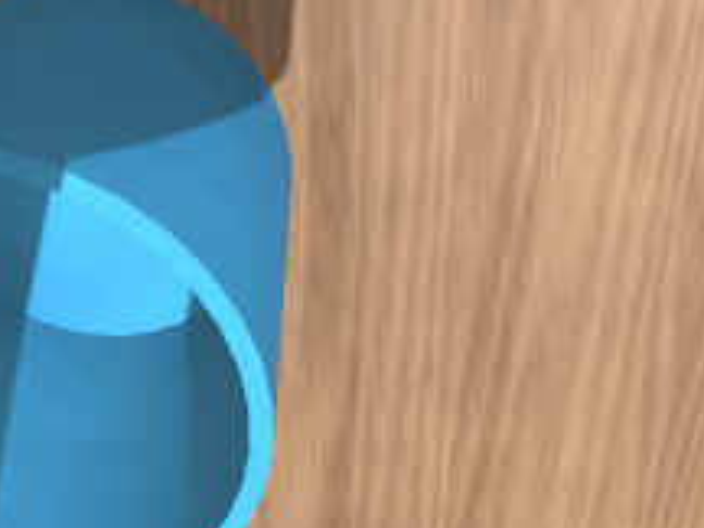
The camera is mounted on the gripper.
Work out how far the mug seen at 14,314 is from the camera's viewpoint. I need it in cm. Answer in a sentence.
From where the picture was taken, the mug seen at 14,314 is about 20.1 cm away.
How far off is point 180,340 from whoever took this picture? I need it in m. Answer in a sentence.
Seen from the camera, point 180,340 lies at a depth of 0.199 m.
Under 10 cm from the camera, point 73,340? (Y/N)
N.
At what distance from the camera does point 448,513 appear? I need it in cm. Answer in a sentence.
The distance between the lens and point 448,513 is 23.8 cm.
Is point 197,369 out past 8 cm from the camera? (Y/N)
Y.
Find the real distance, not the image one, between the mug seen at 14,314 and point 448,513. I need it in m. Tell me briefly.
Straight-line distance, the mug seen at 14,314 to point 448,513: 0.113 m.
